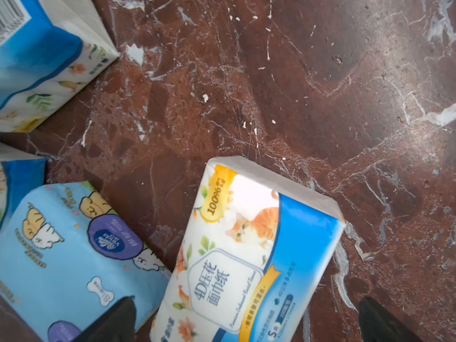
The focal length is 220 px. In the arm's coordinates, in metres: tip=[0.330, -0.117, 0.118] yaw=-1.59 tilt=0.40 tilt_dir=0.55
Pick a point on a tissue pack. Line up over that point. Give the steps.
Tissue pack: pixel (264, 232)
Going straight down, the gripper lands at: (264, 265)
Error right in the picture ~ 0.000 m
Error up in the picture ~ 0.018 m
Picture right, in the arm's axes = (cos(yaw), sin(yaw)) = (cos(-1.59), sin(-1.59)) = (-0.019, -1.000)
Picture up, in the arm's axes = (-sin(yaw), cos(yaw)) = (1.000, -0.019)
Move = error right * picture right + error up * picture up = 0.000 * (-0.019, -1.000) + 0.018 * (1.000, -0.019) = (0.018, 0.000) m
Goal = tip + move = (0.330, -0.117) + (0.018, 0.000) = (0.348, -0.117) m
Distance to move = sqrt(0.018**2 + 0.000**2) = 0.018 m
Lined up to begin with (within 0.02 m)? 0.018 < 0.02, so yes
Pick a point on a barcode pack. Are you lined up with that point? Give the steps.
Barcode pack: pixel (26, 46)
Going straight down, the gripper lands at: (264, 265)
Error right in the picture ~ -0.165 m
Error up in the picture ~ 0.128 m
Picture right, in the arm's axes = (cos(yaw), sin(yaw)) = (cos(-1.59), sin(-1.59)) = (-0.019, -1.000)
Picture up, in the arm's axes = (-sin(yaw), cos(yaw)) = (1.000, -0.019)
Move = error right * picture right + error up * picture up = -0.165 * (-0.019, -1.000) + 0.128 * (1.000, -0.019) = (0.131, 0.163) m
Goal = tip + move = (0.330, -0.117) + (0.131, 0.163) = (0.461, 0.046) m
Distance to move = sqrt(0.131**2 + 0.163**2) = 0.209 m
Lined up (within 0.02 m)? 0.209 >= 0.02, so no
